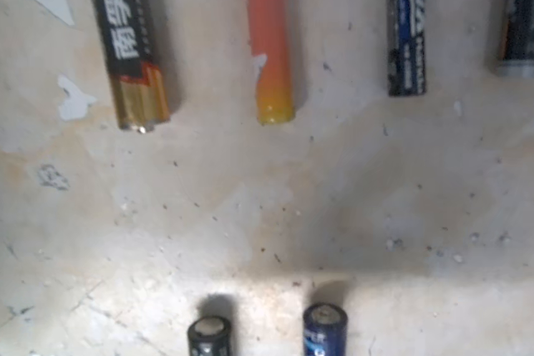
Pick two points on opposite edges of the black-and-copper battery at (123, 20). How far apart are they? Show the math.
Physical size ~ 1.3 cm
Edges: (98, 25), (150, 15)
Size in the image = sqrt((150 - 98)**2 + (25 - 15)**2) = 53 px
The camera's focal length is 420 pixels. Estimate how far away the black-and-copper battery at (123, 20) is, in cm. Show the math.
Depth = focal length * physical size / size in the image = 420 * 1.3 / 53 = 10.3 cm
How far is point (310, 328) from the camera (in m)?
0.124
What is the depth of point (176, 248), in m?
0.131
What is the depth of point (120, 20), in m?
0.103
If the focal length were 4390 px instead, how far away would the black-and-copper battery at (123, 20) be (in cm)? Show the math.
Depth = focal length * physical size / size in the image = 4390 * 1.3 / 53 = 107.7 cm
